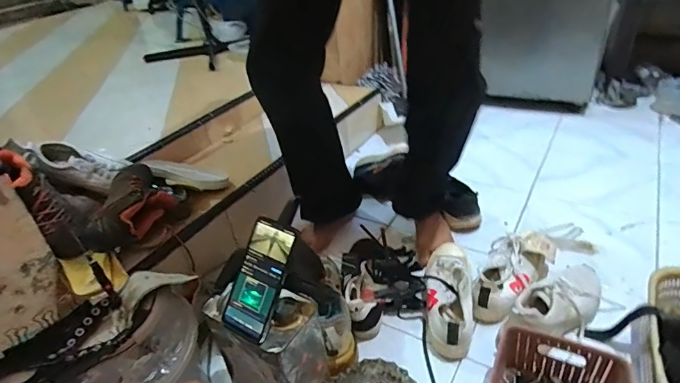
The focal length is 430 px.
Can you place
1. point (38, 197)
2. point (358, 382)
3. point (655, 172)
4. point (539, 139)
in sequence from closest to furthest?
1. point (358, 382)
2. point (38, 197)
3. point (655, 172)
4. point (539, 139)

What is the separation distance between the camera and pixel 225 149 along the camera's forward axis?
4.345ft

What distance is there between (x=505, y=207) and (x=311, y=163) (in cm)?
54.2

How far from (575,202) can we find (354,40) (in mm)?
990

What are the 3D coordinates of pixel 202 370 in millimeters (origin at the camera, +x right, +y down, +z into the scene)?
(-266, 345, 823)

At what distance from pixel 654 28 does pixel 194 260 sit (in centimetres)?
177.9

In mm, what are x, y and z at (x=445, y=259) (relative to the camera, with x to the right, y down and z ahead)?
(233, 151, 943)

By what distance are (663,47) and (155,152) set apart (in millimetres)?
1823

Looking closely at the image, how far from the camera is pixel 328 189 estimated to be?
3.578 ft

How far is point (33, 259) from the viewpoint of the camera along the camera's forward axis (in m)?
0.818

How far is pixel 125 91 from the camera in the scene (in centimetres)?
161.4

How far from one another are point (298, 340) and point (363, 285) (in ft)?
1.030

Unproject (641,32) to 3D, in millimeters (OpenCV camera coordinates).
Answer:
(1129, -594, 1600)

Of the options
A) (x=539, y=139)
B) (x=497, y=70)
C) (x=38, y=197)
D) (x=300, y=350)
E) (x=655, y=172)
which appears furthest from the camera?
(x=497, y=70)

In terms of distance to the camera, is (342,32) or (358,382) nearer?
(358,382)

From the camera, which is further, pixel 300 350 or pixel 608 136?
pixel 608 136

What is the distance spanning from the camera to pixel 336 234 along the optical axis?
1135 millimetres

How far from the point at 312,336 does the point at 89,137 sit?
102.7cm

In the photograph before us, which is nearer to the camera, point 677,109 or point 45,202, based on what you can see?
point 45,202

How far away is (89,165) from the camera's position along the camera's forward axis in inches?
38.72

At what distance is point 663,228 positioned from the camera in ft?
3.416

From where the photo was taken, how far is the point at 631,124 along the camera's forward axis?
4.877 feet

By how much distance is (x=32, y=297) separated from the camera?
2.804 feet
